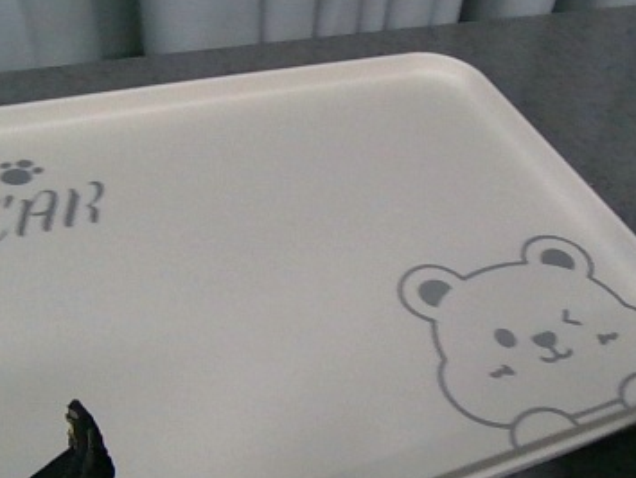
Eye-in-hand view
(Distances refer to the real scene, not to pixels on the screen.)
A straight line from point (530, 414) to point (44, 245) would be 0.221 m long.
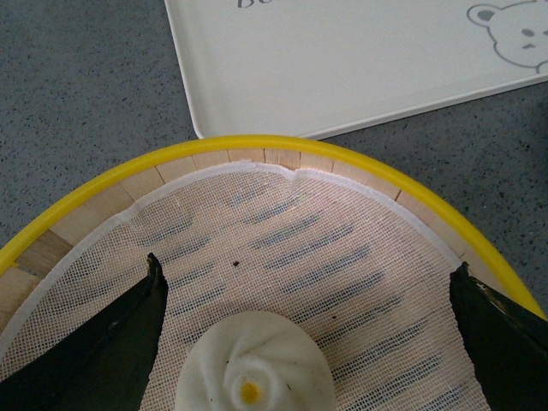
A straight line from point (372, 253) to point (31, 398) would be 0.139 m long.
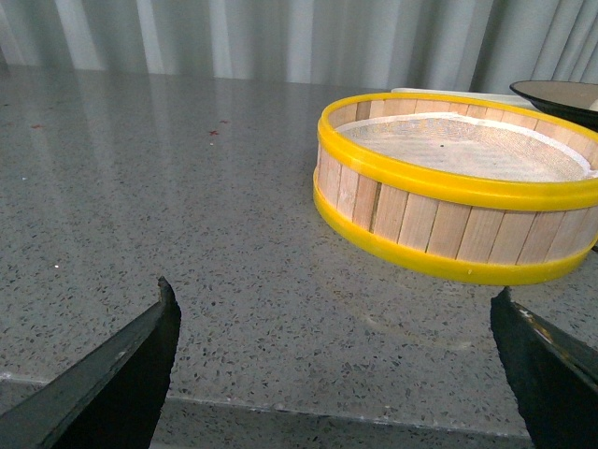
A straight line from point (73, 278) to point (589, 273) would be 0.322 m long.
